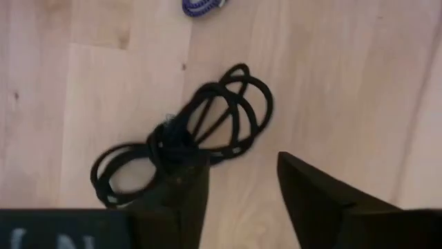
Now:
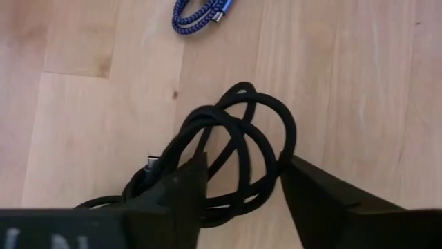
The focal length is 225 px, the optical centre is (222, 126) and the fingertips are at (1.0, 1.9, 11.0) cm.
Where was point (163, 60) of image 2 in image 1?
[174, 37]
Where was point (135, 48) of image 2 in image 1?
[150, 25]
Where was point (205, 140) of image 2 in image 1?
[209, 105]
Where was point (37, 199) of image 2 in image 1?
[74, 146]
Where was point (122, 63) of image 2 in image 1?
[139, 37]
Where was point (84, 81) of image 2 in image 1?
[107, 51]
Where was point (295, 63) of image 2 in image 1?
[281, 45]
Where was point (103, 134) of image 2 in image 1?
[125, 95]
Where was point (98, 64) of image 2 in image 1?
[118, 37]
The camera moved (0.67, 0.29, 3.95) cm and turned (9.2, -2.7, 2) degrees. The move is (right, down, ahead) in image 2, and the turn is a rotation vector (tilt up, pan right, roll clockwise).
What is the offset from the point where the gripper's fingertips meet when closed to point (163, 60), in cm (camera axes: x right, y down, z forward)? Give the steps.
In image 1: (174, 37)
Lens distortion: small
Without the rotation = (174, 37) rotated by (-9.2, 2.7, -2) degrees = (185, 79)
Parallax in x = 185 - 163 = 22 px
Pixels from centre = 185 - 222 = -37 px
Depth = (focal length * move right - pixels from centre * move ahead) / parallax = (225 * 0.67 - (-37) * 3.95) / 22 = (150.75 - (-146.15)) / 22 = 296.9 / 22 = 13.5 cm
Right of the camera = (x - centre x) * depth / focal length = (163 - 222) * 13.5 / 225 = -3.5 cm
Down from the camera = (y - centre y) * depth / focal length = (60 - 126) * 13.5 / 225 = -4.0 cm
Offset = (right, down, depth) - fingertips = (-3.5, -4.0, 13.5) - (1.0, 1.9, 11.0) = (-4.5, -5.9, 2.5) cm
If I closed now, would that point be between the fingertips? no
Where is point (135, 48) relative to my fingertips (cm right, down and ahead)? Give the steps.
In image 1: (150, 25)
Lens distortion: small
Without the rotation = (150, 25) rotated by (-9.2, 2.7, -2) degrees = (162, 69)
Parallax in x = 162 - 135 = 27 px
Pixels from centre = 162 - 222 = -60 px
Depth = (focal length * move right - pixels from centre * move ahead) / parallax = (225 * 0.67 - (-60) * 3.95) / 27 = (150.75 - (-237)) / 27 = 387.75 / 27 = 14.4 cm
Right of the camera = (x - centre x) * depth / focal length = (135 - 222) * 14.4 / 225 = -5.6 cm
Down from the camera = (y - centre y) * depth / focal length = (48 - 126) * 14.4 / 225 = -5.0 cm
Offset = (right, down, depth) - fingertips = (-5.6, -5.0, 14.4) - (1.0, 1.9, 11.0) = (-6.6, -6.9, 3.4) cm
If I closed now, would that point be between the fingertips? no
